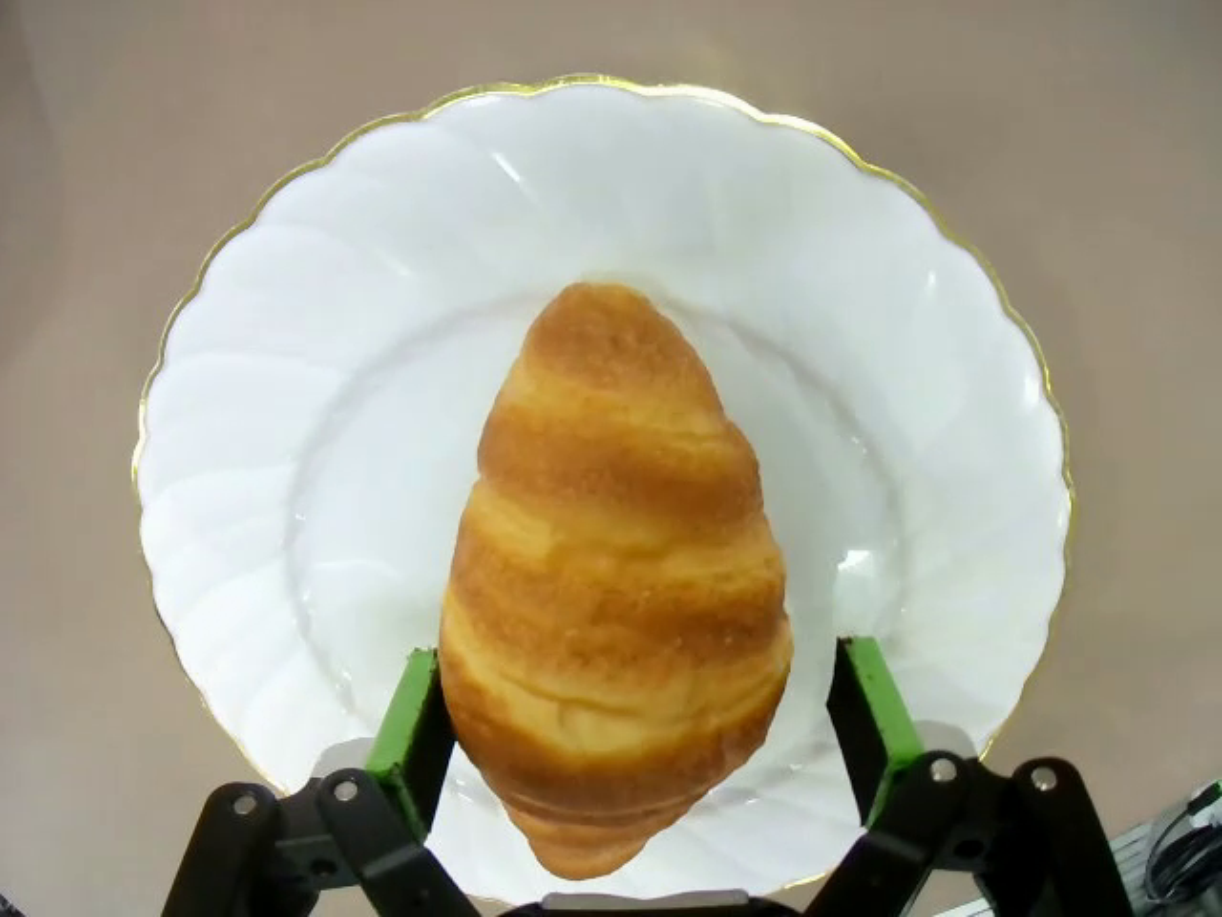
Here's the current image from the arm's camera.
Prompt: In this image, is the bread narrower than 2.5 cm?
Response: no

